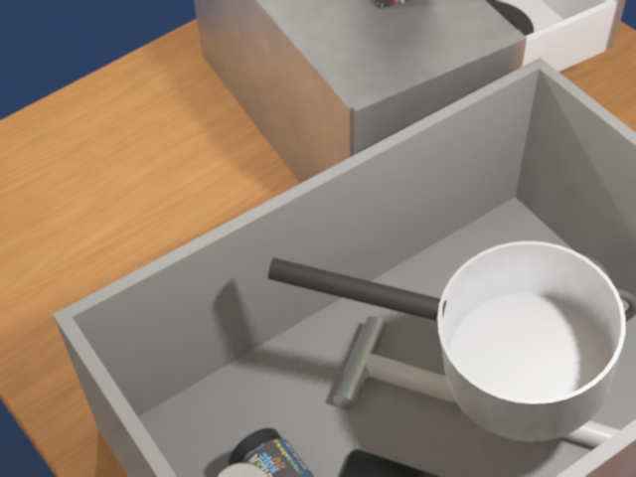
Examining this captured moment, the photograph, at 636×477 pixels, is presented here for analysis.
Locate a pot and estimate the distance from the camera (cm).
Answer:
[510,333], 105.1 cm

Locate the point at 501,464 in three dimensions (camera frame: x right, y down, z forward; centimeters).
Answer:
(19.2, 23.7, 108.3)

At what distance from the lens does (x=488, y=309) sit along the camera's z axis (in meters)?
1.069

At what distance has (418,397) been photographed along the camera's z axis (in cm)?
113.6

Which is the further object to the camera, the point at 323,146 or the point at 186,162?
the point at 186,162

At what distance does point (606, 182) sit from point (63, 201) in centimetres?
67.7

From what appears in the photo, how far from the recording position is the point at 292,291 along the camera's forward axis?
3.766 feet

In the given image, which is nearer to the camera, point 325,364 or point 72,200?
point 325,364

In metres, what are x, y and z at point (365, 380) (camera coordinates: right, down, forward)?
(0.052, 0.155, 1.132)

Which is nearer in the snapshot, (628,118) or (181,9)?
(628,118)

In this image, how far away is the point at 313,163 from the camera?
1.262 meters

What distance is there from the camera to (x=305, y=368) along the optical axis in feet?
3.815

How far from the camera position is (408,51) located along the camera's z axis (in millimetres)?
1142

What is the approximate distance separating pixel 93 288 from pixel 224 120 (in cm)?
31.6

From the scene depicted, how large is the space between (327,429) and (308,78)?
15.33 inches

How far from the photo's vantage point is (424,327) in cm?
119.3

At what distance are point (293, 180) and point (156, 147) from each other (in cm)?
19.6

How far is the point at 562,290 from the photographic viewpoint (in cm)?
104.6
